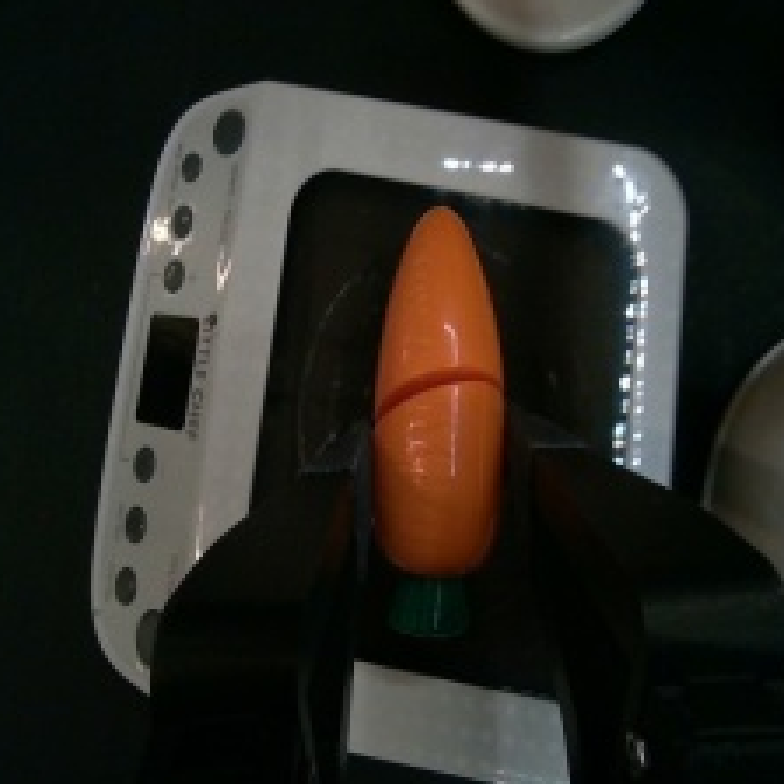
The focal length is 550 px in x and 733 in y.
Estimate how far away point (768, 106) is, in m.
0.213
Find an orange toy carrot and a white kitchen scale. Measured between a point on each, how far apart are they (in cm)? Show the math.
Orange toy carrot: pixel (439, 386), depth ~ 13.4 cm
White kitchen scale: pixel (281, 218), depth ~ 18.6 cm
Offset across the image ~ 6.6 cm
Depth offset = 18.6 - 13.4 = 5.2 cm
Straight-line distance = sqrt(offset across the image**2 + depth offset**2) = sqrt(6.6**2 + 5.2**2) = 8.4 cm
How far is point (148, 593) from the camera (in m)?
0.179
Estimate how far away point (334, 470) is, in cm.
11.3
